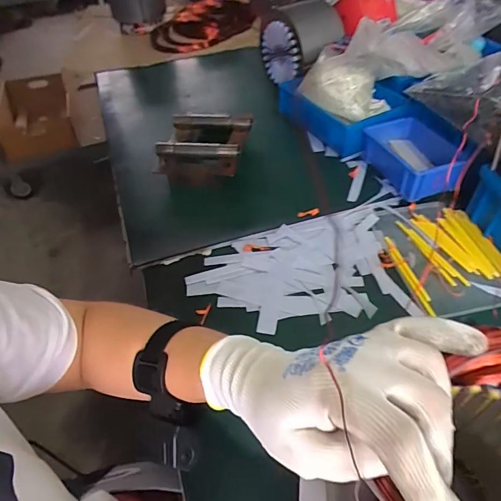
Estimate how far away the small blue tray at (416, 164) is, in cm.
61.5
